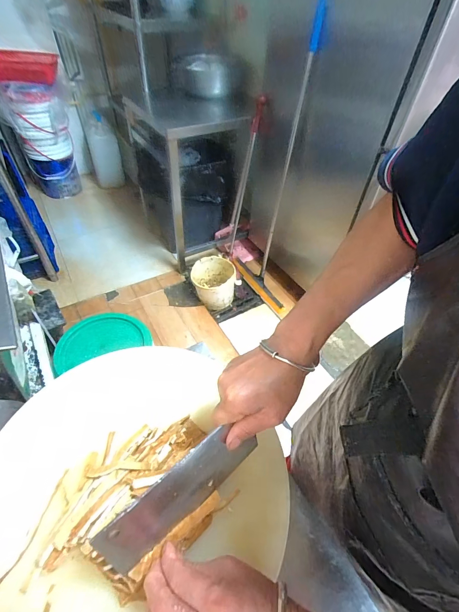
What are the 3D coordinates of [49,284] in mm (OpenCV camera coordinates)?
(-1025, -125, 1761)

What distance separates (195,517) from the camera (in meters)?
0.326

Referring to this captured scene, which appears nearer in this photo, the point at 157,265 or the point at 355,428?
the point at 355,428

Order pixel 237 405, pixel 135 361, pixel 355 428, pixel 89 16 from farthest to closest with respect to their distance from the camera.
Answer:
1. pixel 89 16
2. pixel 135 361
3. pixel 355 428
4. pixel 237 405

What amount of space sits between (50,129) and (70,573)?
256.6 cm

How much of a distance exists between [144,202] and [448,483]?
6.874ft

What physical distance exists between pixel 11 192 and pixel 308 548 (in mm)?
1808

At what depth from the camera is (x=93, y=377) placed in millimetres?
465

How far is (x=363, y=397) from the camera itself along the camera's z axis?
0.349m

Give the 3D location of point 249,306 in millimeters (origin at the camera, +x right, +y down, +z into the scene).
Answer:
(113, 4, 1741)

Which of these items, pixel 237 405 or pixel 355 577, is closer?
pixel 237 405

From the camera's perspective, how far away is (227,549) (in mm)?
333

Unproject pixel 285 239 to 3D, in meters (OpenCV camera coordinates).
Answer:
(0.331, -0.398, 1.836)

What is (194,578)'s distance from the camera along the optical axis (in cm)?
26.1

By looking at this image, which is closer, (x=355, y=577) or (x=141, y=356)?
(x=355, y=577)

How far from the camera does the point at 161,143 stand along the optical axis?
5.376ft

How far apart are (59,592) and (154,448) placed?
151 millimetres

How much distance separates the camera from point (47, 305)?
4.369 ft

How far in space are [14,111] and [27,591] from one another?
8.269ft

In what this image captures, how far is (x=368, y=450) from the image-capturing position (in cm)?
31.4

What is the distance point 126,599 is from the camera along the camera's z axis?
0.296 meters

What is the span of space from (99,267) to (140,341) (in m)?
1.072

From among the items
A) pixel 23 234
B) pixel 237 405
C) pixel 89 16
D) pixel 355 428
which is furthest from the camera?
pixel 89 16
